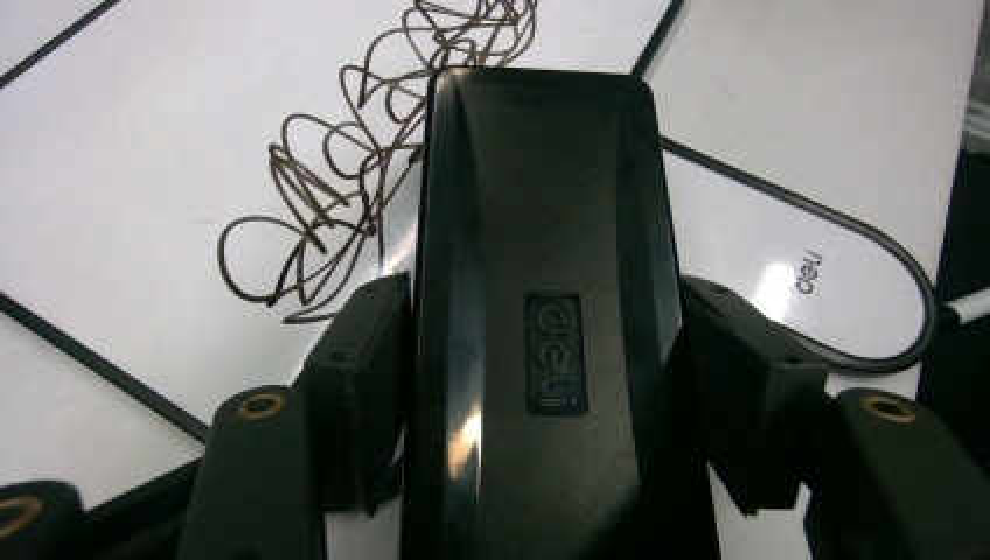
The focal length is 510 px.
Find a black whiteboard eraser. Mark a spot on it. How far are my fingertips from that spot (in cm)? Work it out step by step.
Where the fingertips would meet: at (538, 313), depth ≈ 11.4 cm
Black whiteboard eraser: at (542, 290), depth ≈ 8.2 cm
Forward = object depth - fingertip depth = 8.2 - 11.4 = -3.2 cm
Right of the fingertips ≈ -0.2 cm
Down from the fingertips ≈ -0.6 cm
Straight-line distance = √(forward² + right² + down²) = √((-3.2)² + (-0.2)² + (-0.6)²) = 3.3 cm
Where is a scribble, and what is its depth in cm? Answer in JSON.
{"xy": [351, 176], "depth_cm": 13.5}
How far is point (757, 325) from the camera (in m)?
0.074
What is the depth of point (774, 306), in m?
0.122
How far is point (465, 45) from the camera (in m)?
0.157
